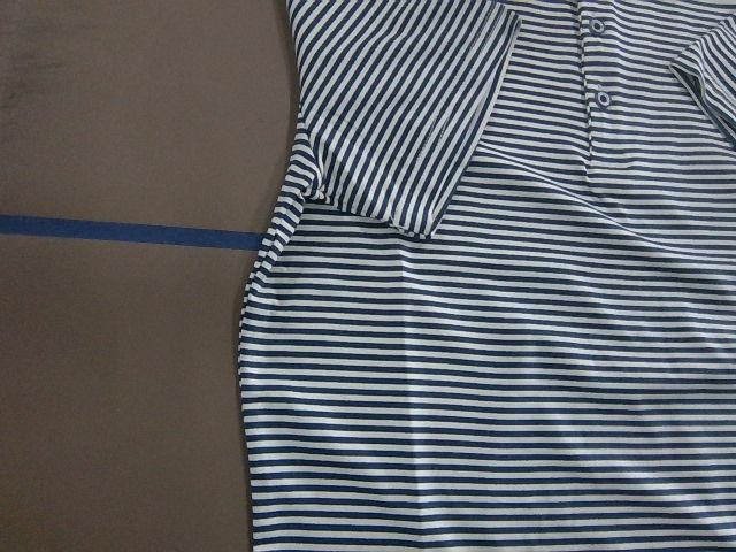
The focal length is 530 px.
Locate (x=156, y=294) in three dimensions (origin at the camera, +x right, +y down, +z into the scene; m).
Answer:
(-0.110, 0.008, 0.278)

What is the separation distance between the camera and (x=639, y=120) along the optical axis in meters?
0.34

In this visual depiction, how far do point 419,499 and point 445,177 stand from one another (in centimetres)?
17.7

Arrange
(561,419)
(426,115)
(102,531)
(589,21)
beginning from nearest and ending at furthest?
(102,531) → (561,419) → (426,115) → (589,21)

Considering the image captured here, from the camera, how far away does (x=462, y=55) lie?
33.3 centimetres

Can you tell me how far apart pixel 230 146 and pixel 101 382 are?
0.14 m

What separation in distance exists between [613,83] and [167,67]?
27.4 cm

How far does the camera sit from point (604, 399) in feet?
0.98

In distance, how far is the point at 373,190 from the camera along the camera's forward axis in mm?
301

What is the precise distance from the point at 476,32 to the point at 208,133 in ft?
0.58

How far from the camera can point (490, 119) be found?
1.070 ft

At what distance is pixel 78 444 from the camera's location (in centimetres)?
25.7

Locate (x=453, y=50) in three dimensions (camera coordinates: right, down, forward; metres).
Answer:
(0.053, -0.143, 0.333)

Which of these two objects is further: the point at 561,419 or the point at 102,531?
the point at 561,419

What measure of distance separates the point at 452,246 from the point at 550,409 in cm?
10.5

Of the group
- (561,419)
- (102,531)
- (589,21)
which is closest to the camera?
(102,531)

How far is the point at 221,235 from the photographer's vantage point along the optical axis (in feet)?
0.95

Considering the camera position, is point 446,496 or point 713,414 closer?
point 446,496

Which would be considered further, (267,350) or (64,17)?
(64,17)

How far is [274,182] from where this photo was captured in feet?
0.99

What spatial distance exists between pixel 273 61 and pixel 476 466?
25.7 centimetres

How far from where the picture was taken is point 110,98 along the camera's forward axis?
295 millimetres

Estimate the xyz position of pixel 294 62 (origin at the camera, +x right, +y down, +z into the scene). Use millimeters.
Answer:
(-44, -129, 319)
